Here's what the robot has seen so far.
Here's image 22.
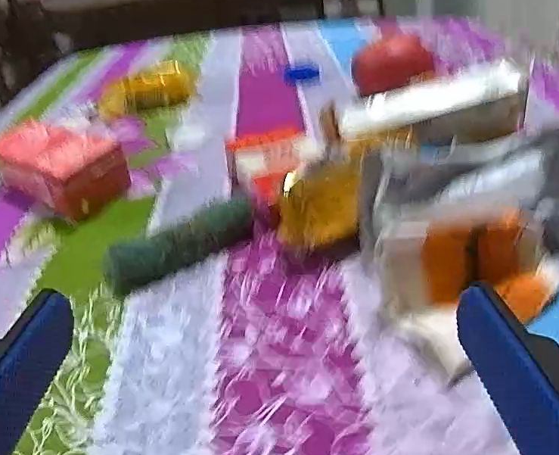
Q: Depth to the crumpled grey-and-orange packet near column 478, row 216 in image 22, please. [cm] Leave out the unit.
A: 19.6
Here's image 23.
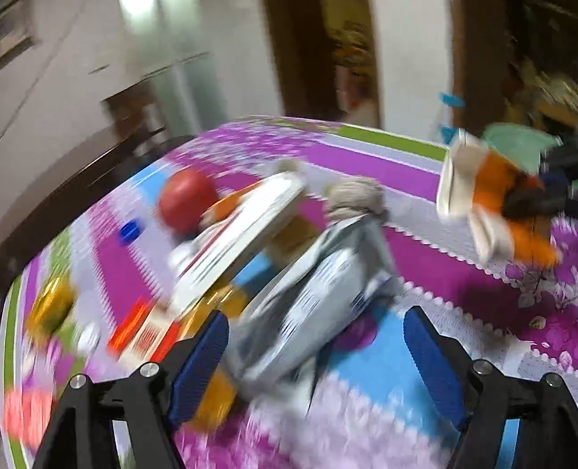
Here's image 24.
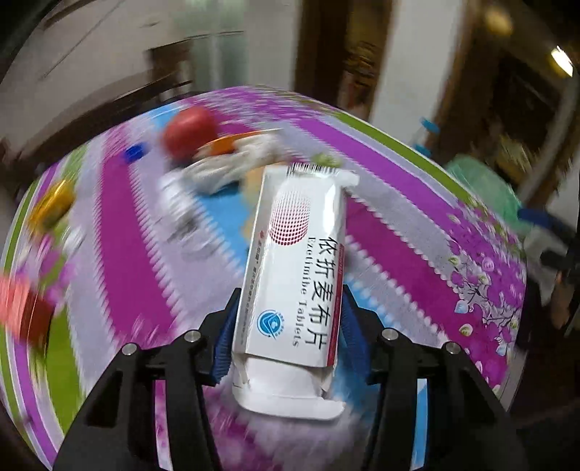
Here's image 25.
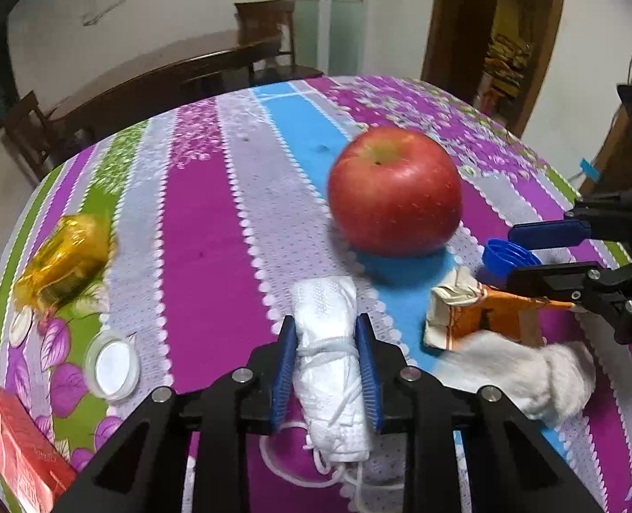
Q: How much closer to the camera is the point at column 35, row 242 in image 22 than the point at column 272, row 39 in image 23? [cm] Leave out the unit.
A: 135.2
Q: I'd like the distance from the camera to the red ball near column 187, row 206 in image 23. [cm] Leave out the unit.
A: 25.7
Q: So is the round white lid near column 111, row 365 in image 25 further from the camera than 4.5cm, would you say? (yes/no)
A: Yes.
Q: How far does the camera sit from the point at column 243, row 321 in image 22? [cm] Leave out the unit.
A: 20.8
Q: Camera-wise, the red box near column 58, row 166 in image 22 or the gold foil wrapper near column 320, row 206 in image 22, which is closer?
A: gold foil wrapper
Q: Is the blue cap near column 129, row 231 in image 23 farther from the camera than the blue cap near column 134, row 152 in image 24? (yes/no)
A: Yes.
